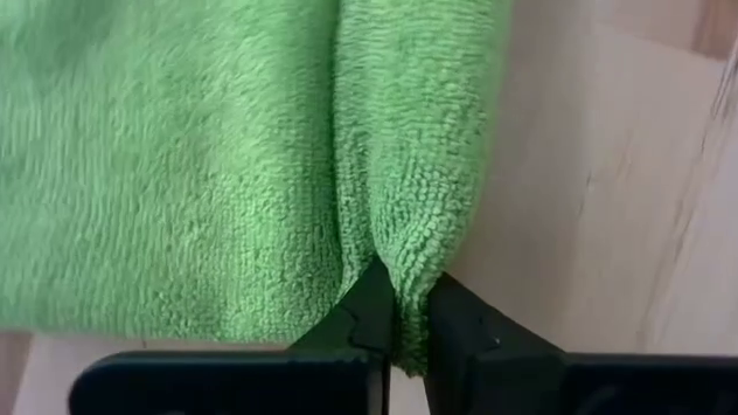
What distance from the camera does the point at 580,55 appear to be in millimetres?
98

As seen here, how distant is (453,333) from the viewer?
6.6 centimetres

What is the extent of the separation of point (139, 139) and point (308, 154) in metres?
0.05

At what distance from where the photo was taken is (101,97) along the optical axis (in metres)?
0.11

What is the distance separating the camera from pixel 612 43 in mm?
97

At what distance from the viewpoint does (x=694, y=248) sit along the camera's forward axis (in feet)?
0.33

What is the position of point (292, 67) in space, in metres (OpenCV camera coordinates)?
(-0.021, -0.039, 0.106)

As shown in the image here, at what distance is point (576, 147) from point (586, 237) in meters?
0.02

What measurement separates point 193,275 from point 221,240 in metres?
0.01

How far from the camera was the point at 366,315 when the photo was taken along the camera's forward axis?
7.0cm

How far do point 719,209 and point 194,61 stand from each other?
0.15m

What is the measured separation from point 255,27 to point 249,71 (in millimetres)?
12

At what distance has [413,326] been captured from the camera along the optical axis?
0.280ft

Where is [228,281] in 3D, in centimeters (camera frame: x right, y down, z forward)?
(-4.2, 2.2, 11.3)

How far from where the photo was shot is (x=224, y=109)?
0.363ft

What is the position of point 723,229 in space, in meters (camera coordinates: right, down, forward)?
(0.096, 0.006, 0.100)

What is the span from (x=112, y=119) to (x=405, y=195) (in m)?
0.09

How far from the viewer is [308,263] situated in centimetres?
11.0
